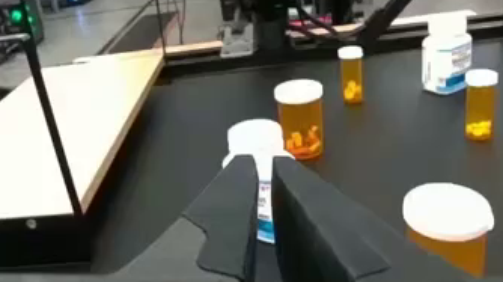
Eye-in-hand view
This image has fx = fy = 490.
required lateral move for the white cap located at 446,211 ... right
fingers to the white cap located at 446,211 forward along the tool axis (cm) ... 13.0
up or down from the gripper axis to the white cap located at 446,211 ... down
